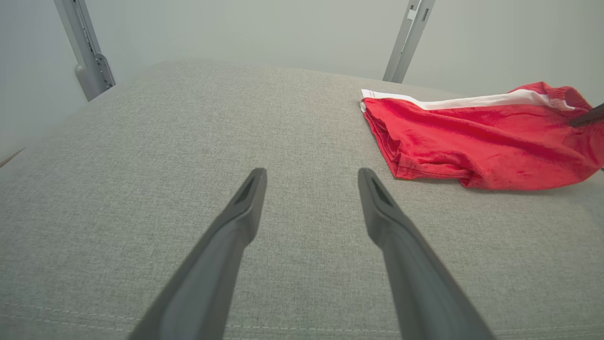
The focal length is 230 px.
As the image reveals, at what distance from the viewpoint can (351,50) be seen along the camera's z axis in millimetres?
743

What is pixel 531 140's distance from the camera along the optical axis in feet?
0.867

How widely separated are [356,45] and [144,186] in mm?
736

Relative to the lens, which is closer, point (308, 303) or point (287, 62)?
point (308, 303)

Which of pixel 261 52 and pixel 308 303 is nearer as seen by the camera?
pixel 308 303

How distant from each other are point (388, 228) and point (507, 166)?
268mm

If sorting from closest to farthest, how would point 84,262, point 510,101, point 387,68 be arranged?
point 84,262 → point 510,101 → point 387,68

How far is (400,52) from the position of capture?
745 mm

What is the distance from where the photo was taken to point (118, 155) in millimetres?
228

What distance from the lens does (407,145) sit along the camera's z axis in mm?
254

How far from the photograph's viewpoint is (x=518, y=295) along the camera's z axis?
189 mm

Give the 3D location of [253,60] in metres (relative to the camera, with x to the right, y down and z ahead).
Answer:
(-0.160, -0.342, 0.762)

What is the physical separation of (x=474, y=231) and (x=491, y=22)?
0.804 m

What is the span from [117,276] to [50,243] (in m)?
0.063

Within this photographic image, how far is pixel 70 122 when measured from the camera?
0.888 ft

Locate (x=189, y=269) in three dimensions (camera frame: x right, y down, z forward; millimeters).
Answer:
(-30, 28, 60)

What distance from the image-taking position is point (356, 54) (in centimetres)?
75.1

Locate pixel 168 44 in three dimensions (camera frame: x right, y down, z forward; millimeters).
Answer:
(-435, -388, 735)

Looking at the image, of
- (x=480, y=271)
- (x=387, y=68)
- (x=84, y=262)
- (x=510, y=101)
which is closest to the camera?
(x=84, y=262)

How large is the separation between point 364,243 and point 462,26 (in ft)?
2.727

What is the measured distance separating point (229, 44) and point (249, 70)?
392 millimetres

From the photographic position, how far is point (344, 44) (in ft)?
2.403

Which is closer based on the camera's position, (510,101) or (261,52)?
(510,101)
